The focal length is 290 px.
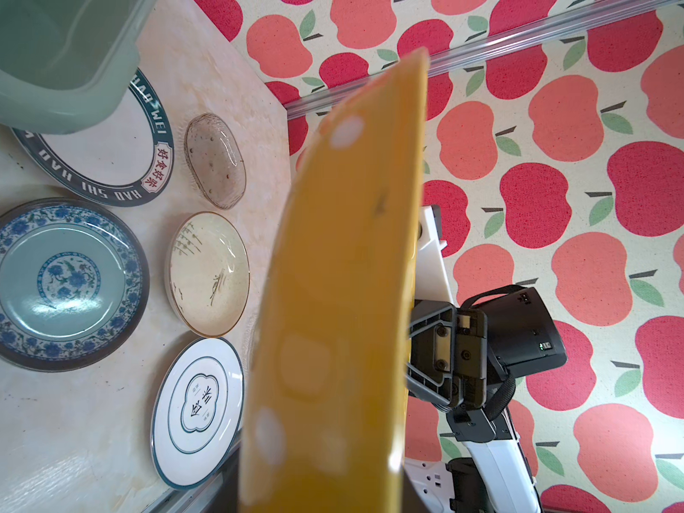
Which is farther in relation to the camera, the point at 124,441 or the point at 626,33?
the point at 626,33

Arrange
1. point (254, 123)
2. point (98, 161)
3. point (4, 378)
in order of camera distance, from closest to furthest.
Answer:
point (4, 378) → point (98, 161) → point (254, 123)

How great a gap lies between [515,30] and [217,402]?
0.970 m

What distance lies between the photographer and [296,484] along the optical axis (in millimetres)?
53

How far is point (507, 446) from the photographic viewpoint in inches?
14.12

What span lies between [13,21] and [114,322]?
0.259 meters

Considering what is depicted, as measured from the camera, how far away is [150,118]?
0.359m

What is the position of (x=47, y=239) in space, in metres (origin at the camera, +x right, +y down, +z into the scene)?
(-0.274, -0.015, 0.242)

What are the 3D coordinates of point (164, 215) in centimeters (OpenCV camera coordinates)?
(-24.8, -5.4, 37.7)

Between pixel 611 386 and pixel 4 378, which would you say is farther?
pixel 611 386

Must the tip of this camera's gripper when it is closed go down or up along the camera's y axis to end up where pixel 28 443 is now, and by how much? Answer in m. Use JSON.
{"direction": "down", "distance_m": 0.099}

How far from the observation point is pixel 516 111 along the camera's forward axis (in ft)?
2.371

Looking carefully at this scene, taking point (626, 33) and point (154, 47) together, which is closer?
point (154, 47)

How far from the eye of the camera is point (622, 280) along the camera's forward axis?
66.2 cm

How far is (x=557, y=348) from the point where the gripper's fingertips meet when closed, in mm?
256

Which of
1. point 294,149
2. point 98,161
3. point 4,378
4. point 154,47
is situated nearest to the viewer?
point 4,378

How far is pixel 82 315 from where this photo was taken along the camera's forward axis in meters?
0.265

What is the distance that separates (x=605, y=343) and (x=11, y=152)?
0.991 m

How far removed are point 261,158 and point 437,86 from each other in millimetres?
496

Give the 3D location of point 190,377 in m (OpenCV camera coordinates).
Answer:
(-0.219, 0.162, 0.398)

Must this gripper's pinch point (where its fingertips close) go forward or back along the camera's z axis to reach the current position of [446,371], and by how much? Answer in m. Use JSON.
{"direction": "forward", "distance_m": 0.117}

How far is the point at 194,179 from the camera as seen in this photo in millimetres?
439

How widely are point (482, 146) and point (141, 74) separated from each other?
721mm

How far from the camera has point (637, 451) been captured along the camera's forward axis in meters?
0.657

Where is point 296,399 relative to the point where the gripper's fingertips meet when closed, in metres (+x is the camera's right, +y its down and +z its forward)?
(0.001, -0.023, -0.039)

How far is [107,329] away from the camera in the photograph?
28.4cm

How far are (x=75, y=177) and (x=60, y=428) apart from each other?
22.4 cm
